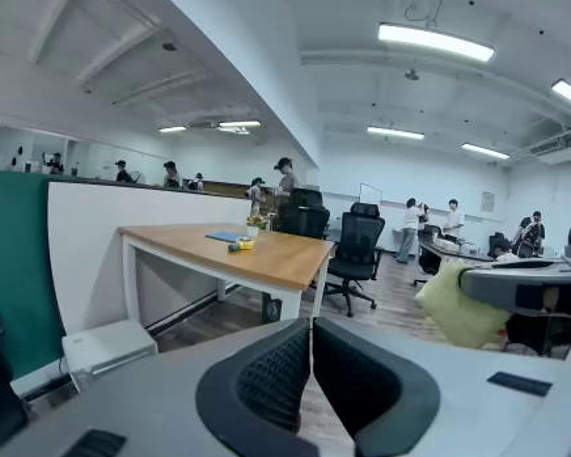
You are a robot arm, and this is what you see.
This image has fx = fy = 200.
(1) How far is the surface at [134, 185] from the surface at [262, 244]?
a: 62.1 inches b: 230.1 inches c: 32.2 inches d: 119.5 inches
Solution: c
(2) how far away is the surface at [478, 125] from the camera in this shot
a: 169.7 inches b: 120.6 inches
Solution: b
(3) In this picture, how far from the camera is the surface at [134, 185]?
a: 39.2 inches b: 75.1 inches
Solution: a
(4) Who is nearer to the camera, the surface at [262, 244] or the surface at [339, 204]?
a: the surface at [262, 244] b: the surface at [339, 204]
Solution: a
